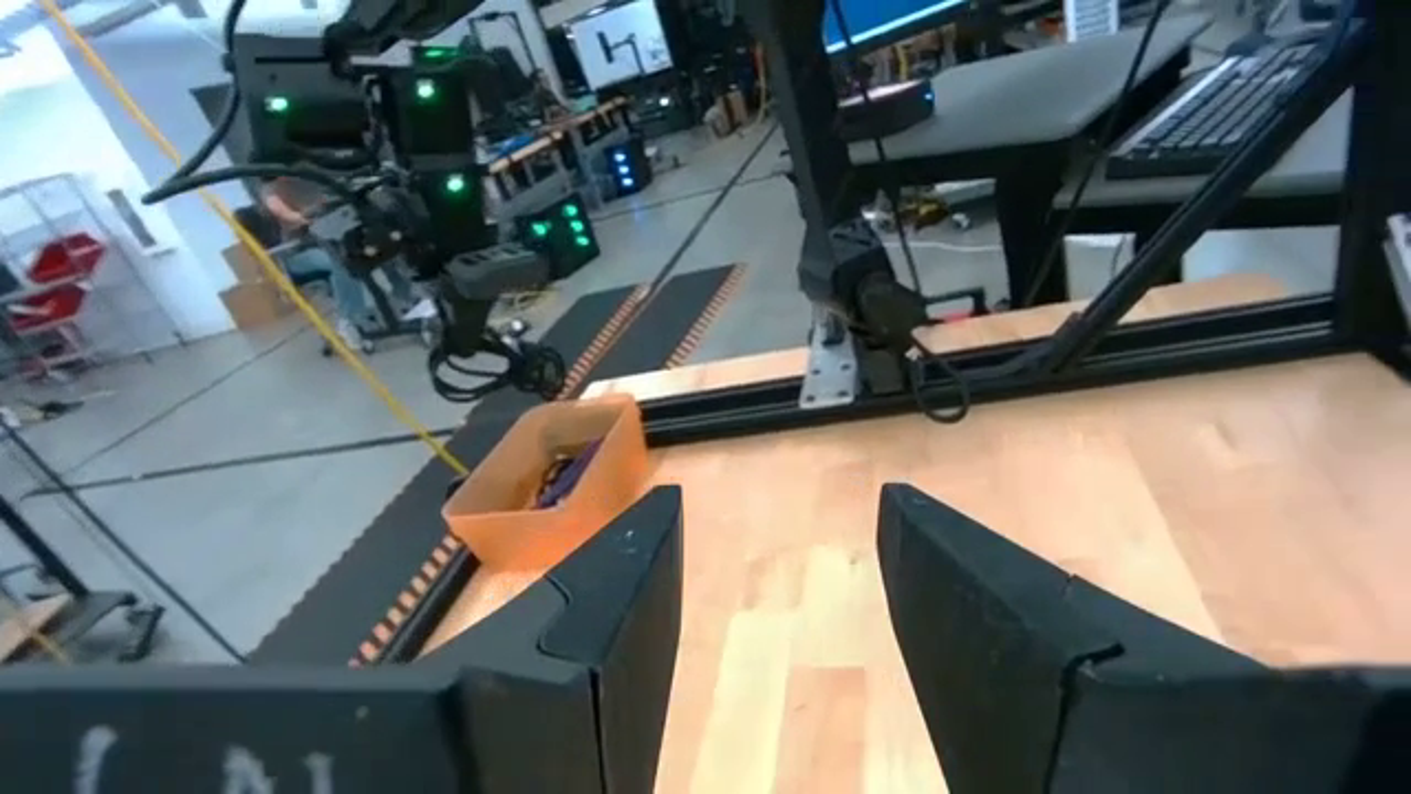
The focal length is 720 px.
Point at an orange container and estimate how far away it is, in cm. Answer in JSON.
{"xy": [516, 537], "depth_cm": 58.3}
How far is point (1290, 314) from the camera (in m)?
0.588
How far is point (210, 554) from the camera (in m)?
2.685
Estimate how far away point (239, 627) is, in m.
2.181
